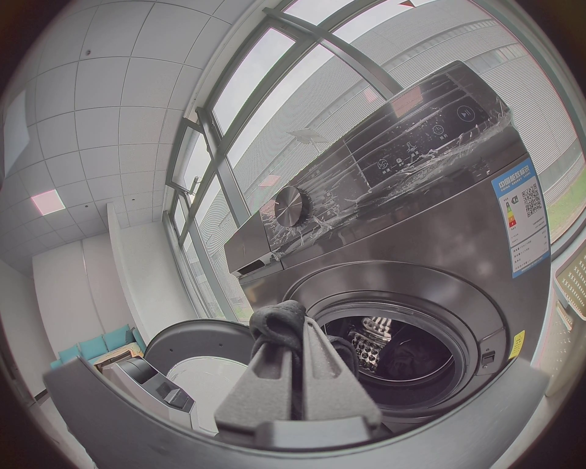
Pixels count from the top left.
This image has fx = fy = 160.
What depth would a depth sensor at the camera report for point x=165, y=342? Answer in feet.
=> ~0.8 feet.
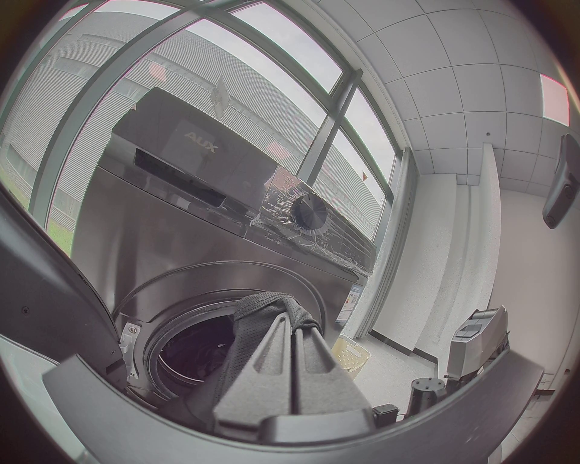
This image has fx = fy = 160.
What depth would a depth sensor at the camera report for point x=317, y=104? Answer in feet.
=> ~3.6 feet.
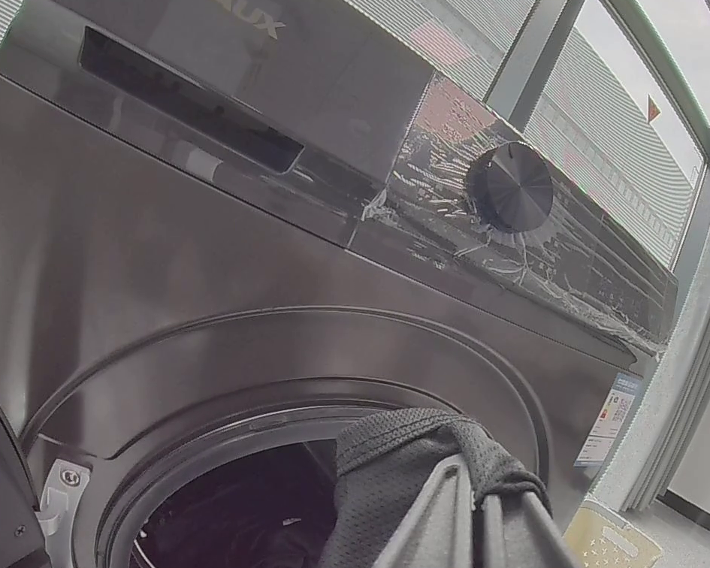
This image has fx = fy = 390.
What depth would a depth sensor at the camera report for point x=651, y=417? Answer in feet.
=> ~4.6 feet.
